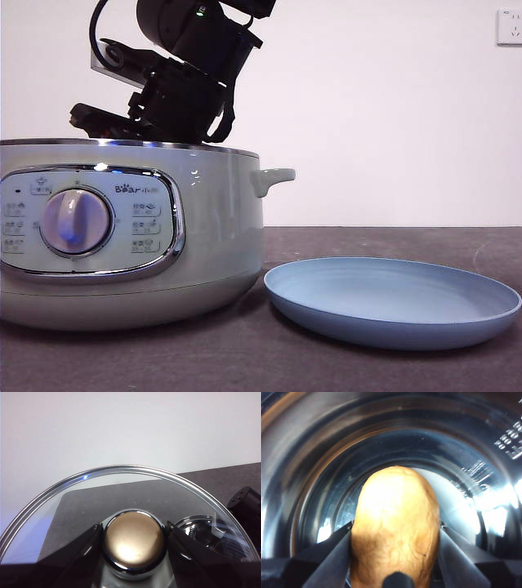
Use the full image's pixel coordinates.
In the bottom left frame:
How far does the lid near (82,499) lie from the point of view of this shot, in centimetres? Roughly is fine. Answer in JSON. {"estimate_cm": 89}
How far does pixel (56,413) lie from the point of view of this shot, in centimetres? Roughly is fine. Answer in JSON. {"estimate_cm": 76}
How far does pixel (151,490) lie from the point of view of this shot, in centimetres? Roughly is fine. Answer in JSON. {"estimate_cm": 91}
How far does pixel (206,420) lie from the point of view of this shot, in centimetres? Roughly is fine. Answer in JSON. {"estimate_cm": 87}
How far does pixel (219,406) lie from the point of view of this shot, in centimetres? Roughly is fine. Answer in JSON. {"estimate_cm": 84}
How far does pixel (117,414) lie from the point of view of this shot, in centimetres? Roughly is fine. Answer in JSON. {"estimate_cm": 81}
